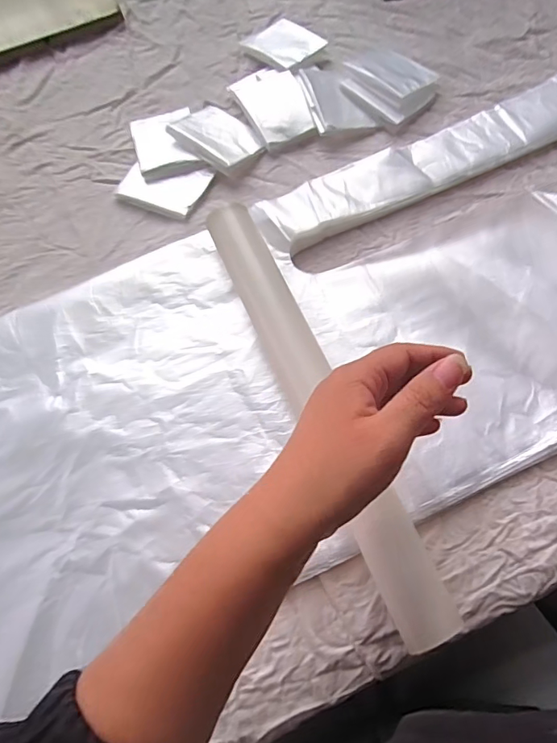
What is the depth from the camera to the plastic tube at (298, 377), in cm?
37.1
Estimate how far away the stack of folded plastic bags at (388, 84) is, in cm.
49.9
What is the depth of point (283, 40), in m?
0.525
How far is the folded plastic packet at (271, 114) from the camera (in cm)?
49.6
